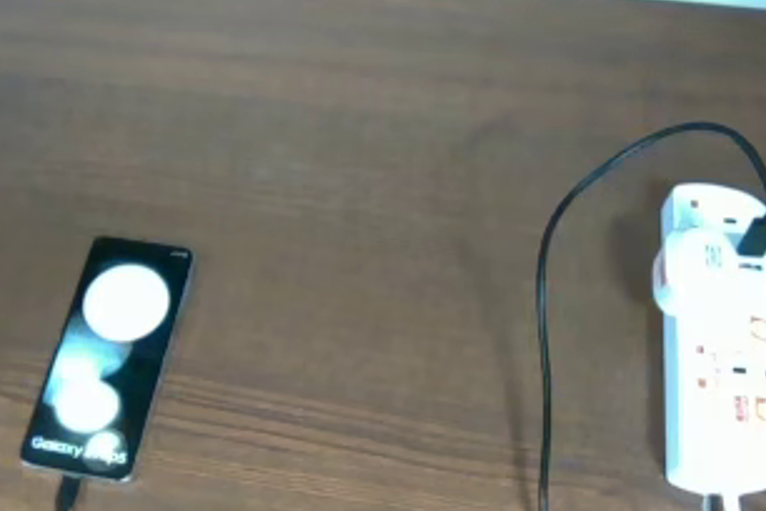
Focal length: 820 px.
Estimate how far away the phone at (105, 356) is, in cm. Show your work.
Actual size ≈ 6.8 cm
Edges: (61, 343), (160, 372)
Apparent size = sqrt((160 - 61)^2 + (372 - 343)^2) = 103 px
Depth = focal length * actual size / apparent size = 820 * 6.8 / 103 = 54.1 cm
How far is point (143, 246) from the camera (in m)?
0.554
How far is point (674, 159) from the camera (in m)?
0.583
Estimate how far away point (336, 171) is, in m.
0.585
